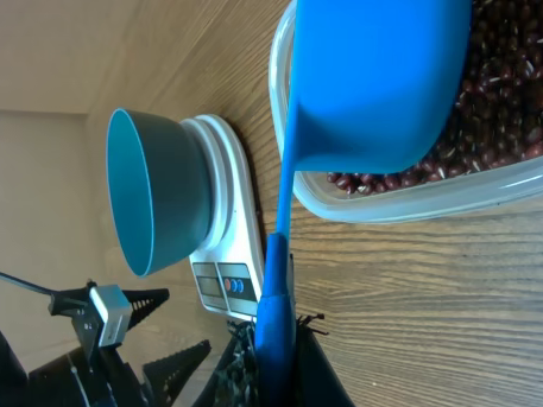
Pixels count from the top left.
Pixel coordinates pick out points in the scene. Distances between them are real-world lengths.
(1) How much distance lies between the point at (48, 322) and the point at (392, 382), point to point?
Solution: 105.1 cm
(2) How far is the point at (48, 322) beyond the point at (482, 72) as seen from the camera?
Solution: 88.2 cm
(3) For the point at (103, 367) and the point at (392, 382), whose distance to the camera is larger?
Solution: the point at (103, 367)
(4) Could you check which is nearer to the camera, the point at (242, 299) or the point at (219, 347)?
Solution: the point at (242, 299)
(5) Camera-to-point at (2, 150) range?
Solution: 102.7 cm
(6) Checking: how far is the point at (482, 72) from the point at (103, 367)?
Solution: 38.8 cm
